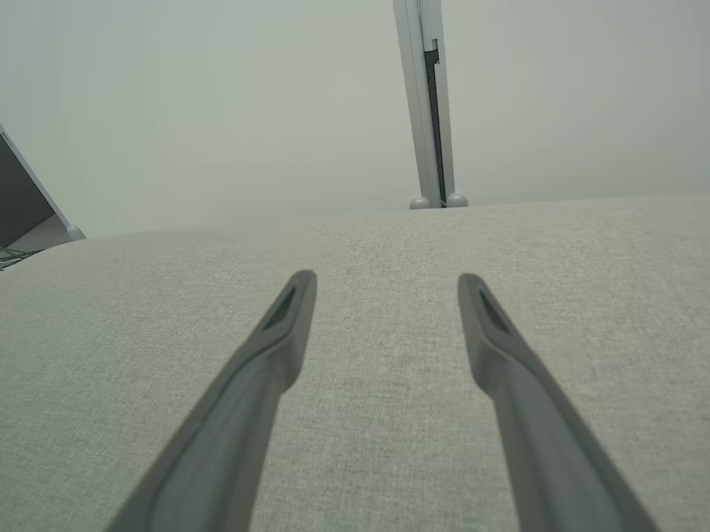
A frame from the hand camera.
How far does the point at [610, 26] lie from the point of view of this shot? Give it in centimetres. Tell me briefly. The camera is 44.8 cm from the point at [610, 26].
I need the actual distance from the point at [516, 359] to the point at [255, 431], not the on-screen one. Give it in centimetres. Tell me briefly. Roughly 5.4 cm.
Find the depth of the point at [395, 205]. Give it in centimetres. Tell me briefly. Around 70.0 cm.
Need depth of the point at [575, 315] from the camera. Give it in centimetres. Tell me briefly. Maybe 21.2 cm.
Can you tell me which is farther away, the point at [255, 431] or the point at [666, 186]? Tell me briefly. the point at [666, 186]
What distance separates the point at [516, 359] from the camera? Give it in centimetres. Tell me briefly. It's 7.6 cm away.
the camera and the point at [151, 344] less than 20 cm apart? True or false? false
